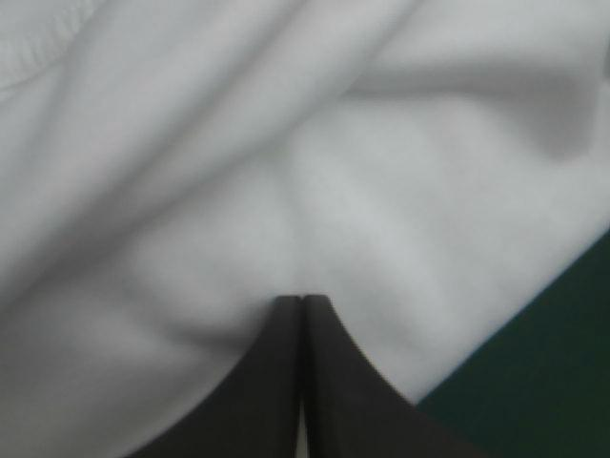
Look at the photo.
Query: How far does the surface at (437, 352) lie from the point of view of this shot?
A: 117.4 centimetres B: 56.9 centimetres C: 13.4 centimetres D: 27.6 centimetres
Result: C
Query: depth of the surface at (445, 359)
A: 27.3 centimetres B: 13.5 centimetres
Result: B
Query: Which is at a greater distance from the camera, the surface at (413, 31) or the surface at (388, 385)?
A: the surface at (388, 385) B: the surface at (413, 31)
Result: B
